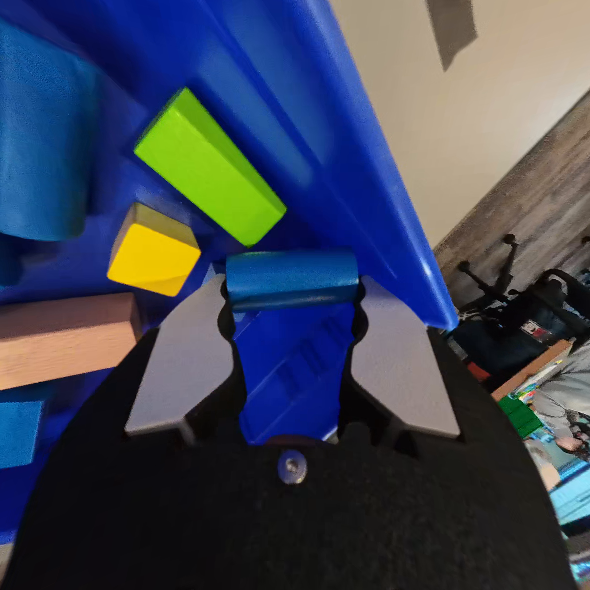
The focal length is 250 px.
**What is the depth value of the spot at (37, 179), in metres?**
0.083 m

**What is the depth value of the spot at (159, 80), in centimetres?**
10.2 cm

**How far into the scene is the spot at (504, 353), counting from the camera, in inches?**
53.2 in

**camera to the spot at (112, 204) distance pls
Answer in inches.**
4.7 in

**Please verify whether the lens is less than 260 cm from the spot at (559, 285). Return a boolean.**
true

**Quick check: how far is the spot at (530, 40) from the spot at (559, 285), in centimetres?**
181.0 cm

